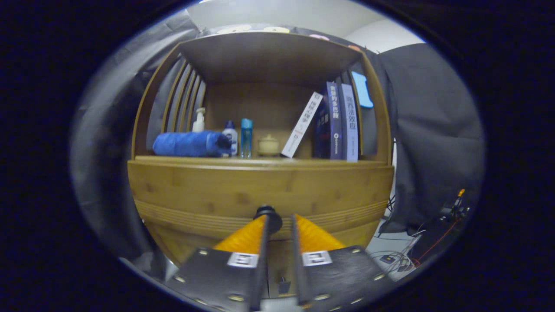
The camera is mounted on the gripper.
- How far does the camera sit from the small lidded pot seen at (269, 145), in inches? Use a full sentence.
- Relative to the camera, the small lidded pot seen at (269, 145) sits at a depth of 18.0 in.
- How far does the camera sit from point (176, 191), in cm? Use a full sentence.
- From the viewpoint of this photo, point (176, 191) is 17.5 cm away.
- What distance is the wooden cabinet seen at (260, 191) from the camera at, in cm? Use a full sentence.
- From the viewpoint of this photo, the wooden cabinet seen at (260, 191) is 19.5 cm away.
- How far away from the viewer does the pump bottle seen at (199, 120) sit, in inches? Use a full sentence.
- From the viewpoint of this photo, the pump bottle seen at (199, 120) is 16.6 in away.
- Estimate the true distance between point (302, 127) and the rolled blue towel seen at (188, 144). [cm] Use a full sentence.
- The 3D distance between point (302, 127) and the rolled blue towel seen at (188, 144) comes to 30.6 cm.
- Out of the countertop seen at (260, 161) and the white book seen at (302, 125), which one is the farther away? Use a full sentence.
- Of the pair the countertop seen at (260, 161) and the white book seen at (302, 125), the one farther out is the white book.
